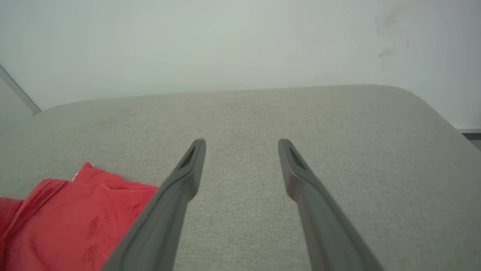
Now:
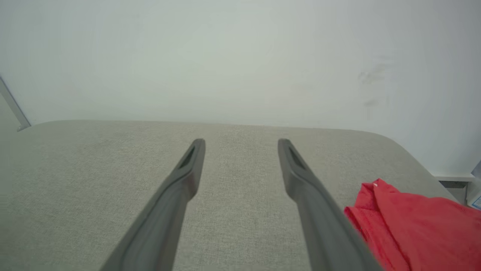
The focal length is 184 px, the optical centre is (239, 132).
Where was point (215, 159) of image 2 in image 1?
[219, 126]
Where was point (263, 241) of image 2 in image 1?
[271, 200]
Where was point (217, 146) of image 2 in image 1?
[220, 113]
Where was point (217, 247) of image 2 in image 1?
[226, 209]
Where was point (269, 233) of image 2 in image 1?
[277, 192]
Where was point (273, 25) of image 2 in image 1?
out of view
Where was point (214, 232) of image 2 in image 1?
[222, 194]
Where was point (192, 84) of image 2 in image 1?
[190, 51]
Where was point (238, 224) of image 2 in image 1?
[246, 186]
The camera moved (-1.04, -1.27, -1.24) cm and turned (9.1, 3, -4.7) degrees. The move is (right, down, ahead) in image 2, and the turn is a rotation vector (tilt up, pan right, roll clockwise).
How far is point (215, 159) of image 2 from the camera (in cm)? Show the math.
In image 1: (219, 126)
Lens distortion: small
Without the rotation = (219, 126) rotated by (-9.1, -3, 4.7) degrees = (208, 153)
Shift in x = 208 - 215 = -7 px, too small to triangulate
Depth by eye: about 36.6 cm
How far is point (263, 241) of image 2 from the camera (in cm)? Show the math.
In image 1: (271, 200)
Lens distortion: small
Without the rotation = (271, 200) rotated by (-9.1, -3, 4.7) degrees = (256, 237)
Shift in x = 256 - 263 = -7 px, too small to triangulate
Depth by eye: about 23.3 cm
